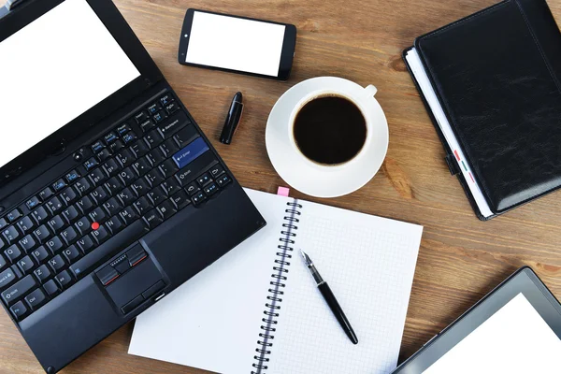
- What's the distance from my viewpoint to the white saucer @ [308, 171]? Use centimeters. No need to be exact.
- around 90 centimeters
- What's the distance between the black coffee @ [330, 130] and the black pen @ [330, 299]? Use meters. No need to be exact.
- around 0.20 meters
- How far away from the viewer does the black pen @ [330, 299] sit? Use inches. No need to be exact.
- around 36 inches
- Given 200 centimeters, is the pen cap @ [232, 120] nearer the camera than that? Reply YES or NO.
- YES
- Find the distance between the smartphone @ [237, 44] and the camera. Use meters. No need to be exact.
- around 0.92 meters
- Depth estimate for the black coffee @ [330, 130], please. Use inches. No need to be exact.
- around 34 inches
